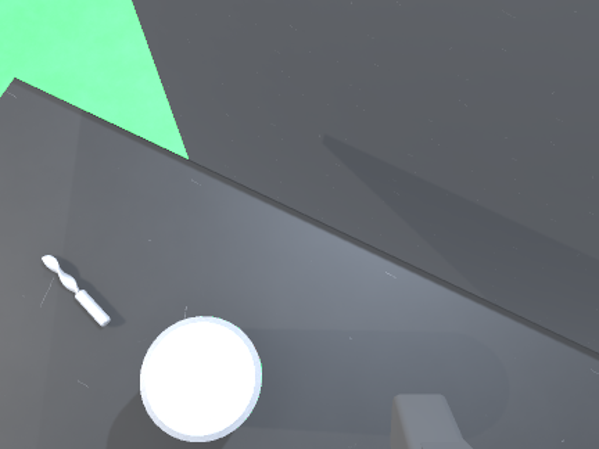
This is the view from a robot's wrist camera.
1. Is the spot at (x=259, y=261) nearer to the point the photo was taken from than the can seen at (x=200, y=379)?
Nope
2. For this image, determine the depth of the spot at (x=315, y=286). Give it in cm.
46.2
3. Distance between the can seen at (x=200, y=379) and the spot at (x=537, y=90) please
Give it in cm.
36.8
4. the depth at the spot at (x=363, y=160)? Give it in cm.
76.1
5. Please tell me whether the spot at (x=537, y=90) or the spot at (x=576, y=233) is farther from the camera.
spot at (x=576, y=233)
6. Report the depth value at the spot at (x=36, y=390). Give it in cm.
42.7
7. Where along the depth axis is the spot at (x=470, y=363), counting from the camera? Give it in cm.
45.4
